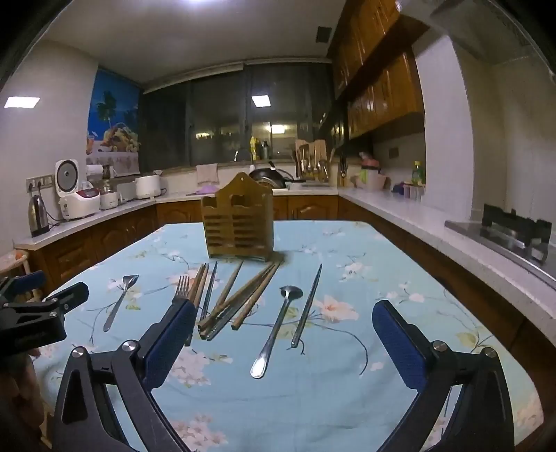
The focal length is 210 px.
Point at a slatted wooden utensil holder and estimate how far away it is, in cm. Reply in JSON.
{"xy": [238, 222], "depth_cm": 43.2}
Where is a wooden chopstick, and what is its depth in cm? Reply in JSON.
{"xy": [203, 324], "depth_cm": 24.5}
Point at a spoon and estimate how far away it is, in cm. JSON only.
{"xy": [290, 292], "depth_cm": 32.1}
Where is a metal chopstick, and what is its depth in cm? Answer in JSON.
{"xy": [315, 283], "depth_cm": 34.4}
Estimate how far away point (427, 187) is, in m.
0.83
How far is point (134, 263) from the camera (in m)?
0.43
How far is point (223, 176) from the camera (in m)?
1.97
